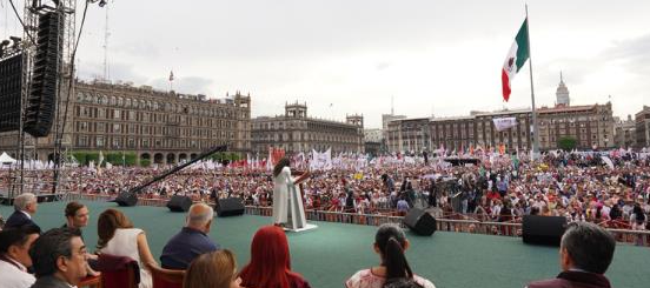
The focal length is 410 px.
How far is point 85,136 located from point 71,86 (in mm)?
58264

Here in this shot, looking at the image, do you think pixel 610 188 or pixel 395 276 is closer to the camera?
pixel 395 276

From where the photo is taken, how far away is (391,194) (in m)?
18.3

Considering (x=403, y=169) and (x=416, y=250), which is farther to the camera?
(x=403, y=169)

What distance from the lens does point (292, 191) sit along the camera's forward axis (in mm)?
9753

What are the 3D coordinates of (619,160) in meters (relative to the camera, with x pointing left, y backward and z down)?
(-28.38, -41.04, 1.58)

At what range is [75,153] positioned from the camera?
61.8 meters

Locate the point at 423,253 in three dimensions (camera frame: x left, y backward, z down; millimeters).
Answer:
(-1703, -7333, 1922)

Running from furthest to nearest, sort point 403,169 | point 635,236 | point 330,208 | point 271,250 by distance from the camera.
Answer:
point 403,169, point 330,208, point 635,236, point 271,250

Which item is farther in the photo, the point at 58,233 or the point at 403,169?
the point at 403,169

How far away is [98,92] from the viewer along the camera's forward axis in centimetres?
6678

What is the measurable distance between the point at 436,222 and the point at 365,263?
3211 millimetres

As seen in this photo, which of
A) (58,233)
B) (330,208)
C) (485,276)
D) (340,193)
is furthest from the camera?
(340,193)

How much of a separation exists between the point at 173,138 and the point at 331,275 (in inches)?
3062

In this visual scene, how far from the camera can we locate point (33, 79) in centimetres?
1326

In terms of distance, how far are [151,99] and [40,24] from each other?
216 feet

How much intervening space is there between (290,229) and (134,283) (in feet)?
20.8

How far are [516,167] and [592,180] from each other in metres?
9.62

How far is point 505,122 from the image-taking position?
3525cm

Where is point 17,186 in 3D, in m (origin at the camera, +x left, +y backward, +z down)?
(13.33, -17.07, 1.84)

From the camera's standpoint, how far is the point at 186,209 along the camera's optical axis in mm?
13115

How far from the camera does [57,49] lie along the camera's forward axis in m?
13.4

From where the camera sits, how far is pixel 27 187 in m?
20.5
